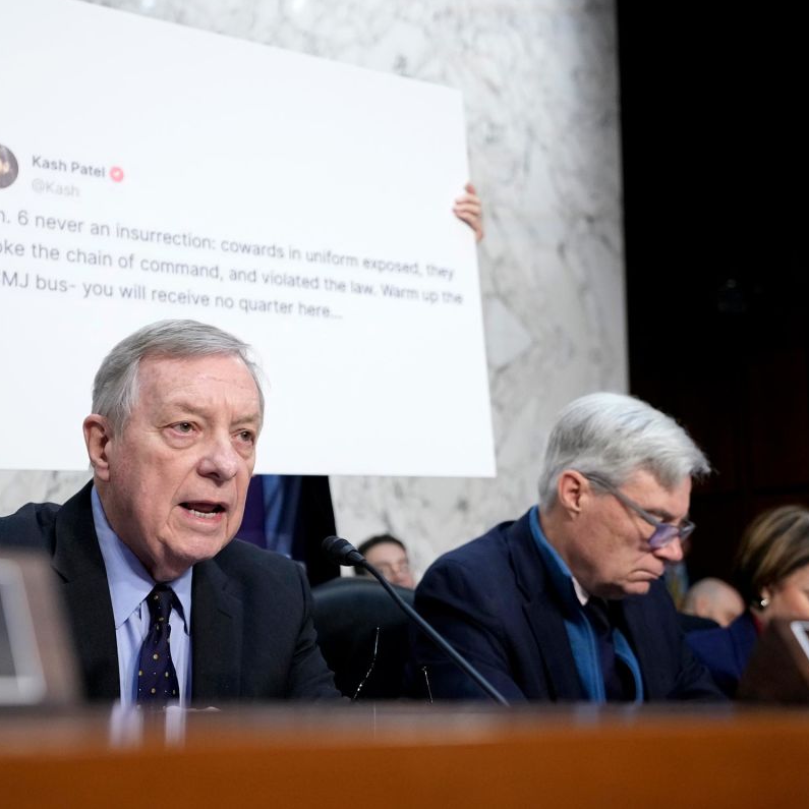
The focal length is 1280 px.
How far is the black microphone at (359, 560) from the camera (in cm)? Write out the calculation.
Edges: (325, 538), (509, 702)
True size across the view ≈ 38.9 cm
Size in pixels = √((509 − 325)² + (702 − 538)²) = 246 px
Distance = focal length × true size ÷ size in pixels = 1280 × 38.9 ÷ 246 = 202.4 cm
